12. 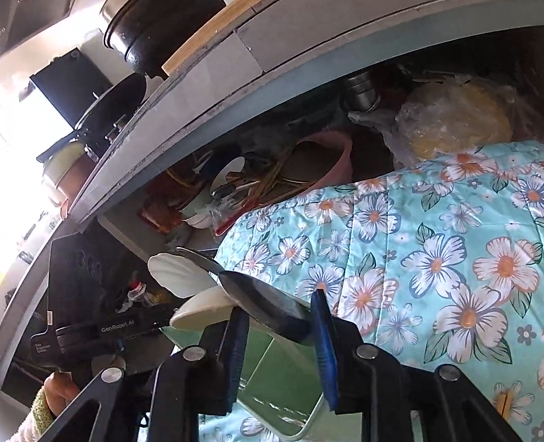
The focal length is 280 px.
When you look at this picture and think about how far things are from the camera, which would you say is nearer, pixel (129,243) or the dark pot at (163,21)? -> The dark pot at (163,21)
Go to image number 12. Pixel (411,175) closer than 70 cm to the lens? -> Yes
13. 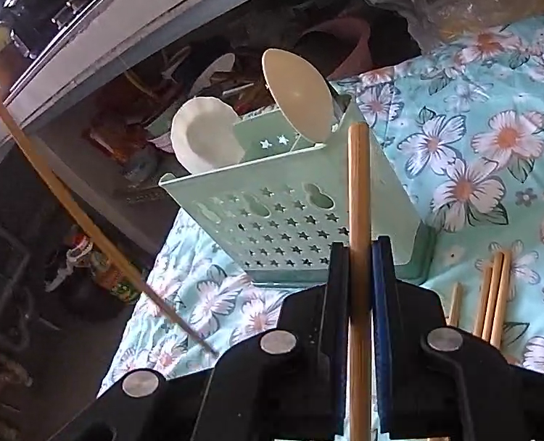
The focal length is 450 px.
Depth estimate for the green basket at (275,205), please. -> 32.1 cm
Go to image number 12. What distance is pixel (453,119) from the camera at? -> 32.5 cm
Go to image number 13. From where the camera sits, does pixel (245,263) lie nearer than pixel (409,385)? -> No
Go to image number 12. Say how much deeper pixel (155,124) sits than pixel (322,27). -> 17.1 cm
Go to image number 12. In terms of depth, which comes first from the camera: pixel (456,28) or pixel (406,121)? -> Pixel (456,28)
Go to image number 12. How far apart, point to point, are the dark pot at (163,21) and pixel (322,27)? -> 40.3 cm
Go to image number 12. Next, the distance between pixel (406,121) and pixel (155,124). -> 38.3 cm
